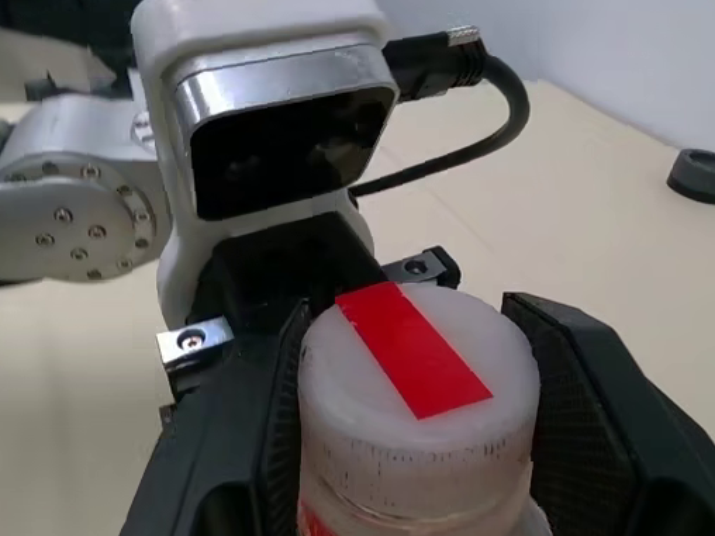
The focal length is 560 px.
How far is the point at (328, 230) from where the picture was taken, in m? Roughly 0.149 m.
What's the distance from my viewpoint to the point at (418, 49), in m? Roughly 0.129 m.
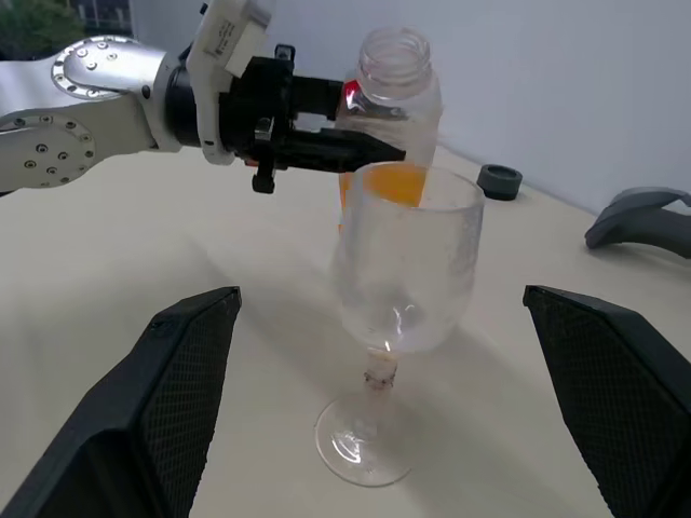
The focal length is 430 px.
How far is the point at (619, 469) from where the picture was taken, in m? Roughly 0.069 m.
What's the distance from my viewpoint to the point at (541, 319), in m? Roughly 0.098 m.
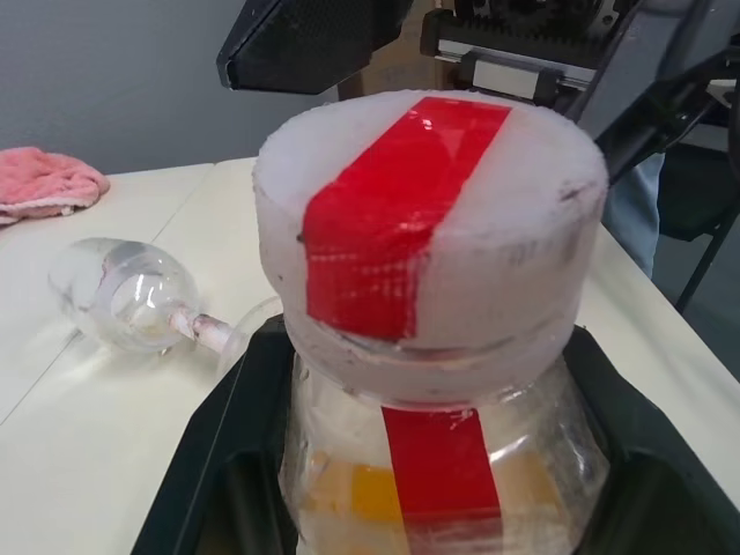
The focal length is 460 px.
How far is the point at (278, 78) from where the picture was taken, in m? Roughly 0.097 m.
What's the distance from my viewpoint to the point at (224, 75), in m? Roughly 0.086 m.
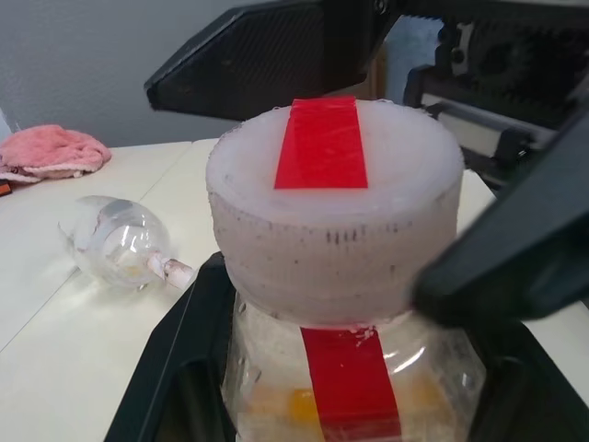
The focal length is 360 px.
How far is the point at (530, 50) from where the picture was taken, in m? Roughly 0.086 m.
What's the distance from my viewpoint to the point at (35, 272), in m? Roughly 0.343 m.
